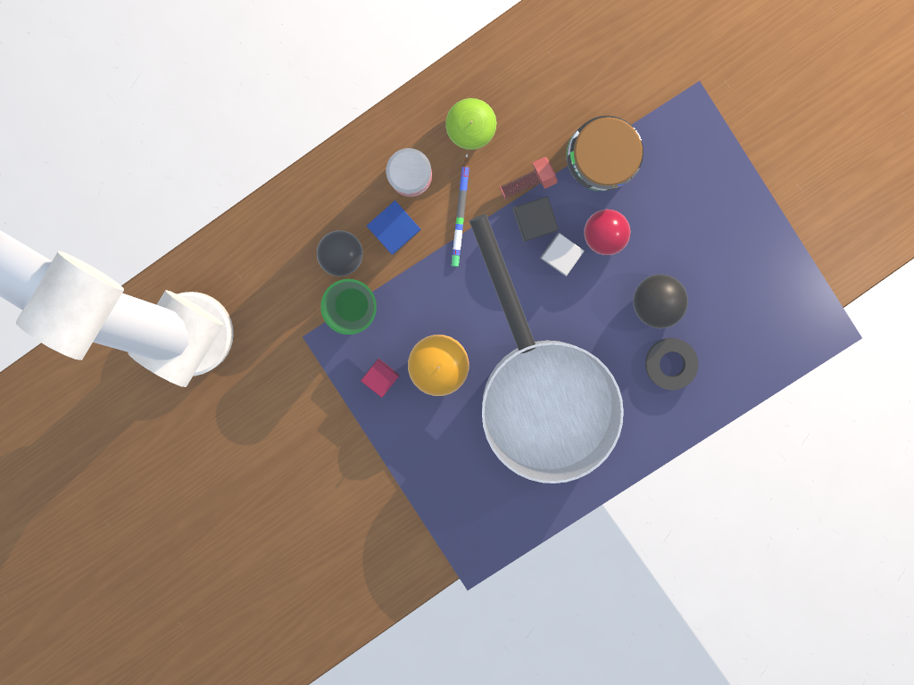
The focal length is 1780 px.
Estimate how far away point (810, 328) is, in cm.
222.4
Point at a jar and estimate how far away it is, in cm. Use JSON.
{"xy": [604, 153], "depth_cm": 211.5}
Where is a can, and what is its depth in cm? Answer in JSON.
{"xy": [409, 172], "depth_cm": 207.9}
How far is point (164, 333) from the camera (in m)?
1.994
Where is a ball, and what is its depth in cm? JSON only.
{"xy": [339, 253], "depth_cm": 216.1}
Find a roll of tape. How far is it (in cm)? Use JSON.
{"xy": [685, 371], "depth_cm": 220.7}
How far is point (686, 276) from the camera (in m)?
2.220
